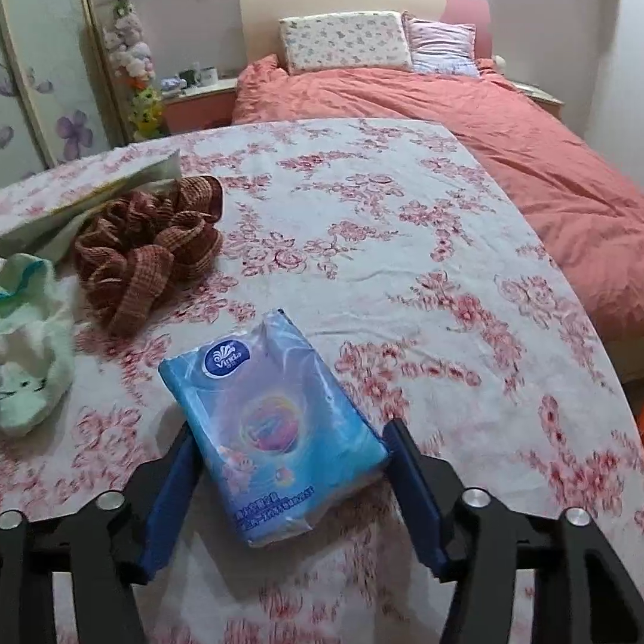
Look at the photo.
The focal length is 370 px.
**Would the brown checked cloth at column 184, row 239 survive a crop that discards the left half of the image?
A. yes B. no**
B

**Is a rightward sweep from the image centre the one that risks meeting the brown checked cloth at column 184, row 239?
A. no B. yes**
A

